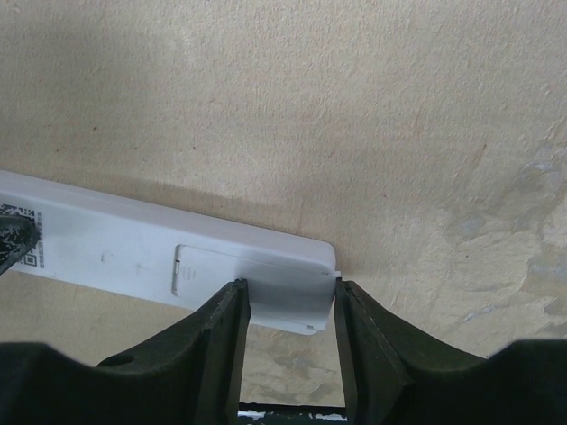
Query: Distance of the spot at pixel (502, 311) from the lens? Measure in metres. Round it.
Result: approximately 0.17 metres
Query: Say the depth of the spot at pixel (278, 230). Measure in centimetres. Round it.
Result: approximately 17 centimetres
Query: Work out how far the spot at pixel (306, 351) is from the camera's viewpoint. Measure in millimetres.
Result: approximately 188 millimetres
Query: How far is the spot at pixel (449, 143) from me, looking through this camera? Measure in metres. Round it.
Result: approximately 0.15 metres
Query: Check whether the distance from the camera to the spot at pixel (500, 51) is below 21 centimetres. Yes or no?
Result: yes
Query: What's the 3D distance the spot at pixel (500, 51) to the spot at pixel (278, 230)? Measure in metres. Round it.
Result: approximately 0.11 metres
